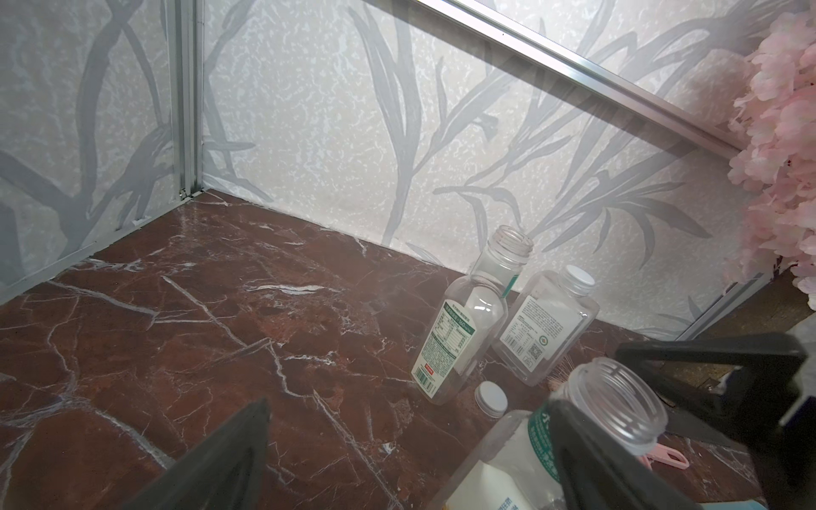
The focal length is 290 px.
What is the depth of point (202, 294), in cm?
33.9
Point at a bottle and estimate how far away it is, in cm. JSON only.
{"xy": [471, 312], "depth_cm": 27.9}
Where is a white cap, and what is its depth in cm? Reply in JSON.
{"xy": [491, 399], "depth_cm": 35.7}
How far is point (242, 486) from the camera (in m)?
0.082
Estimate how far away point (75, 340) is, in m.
0.255
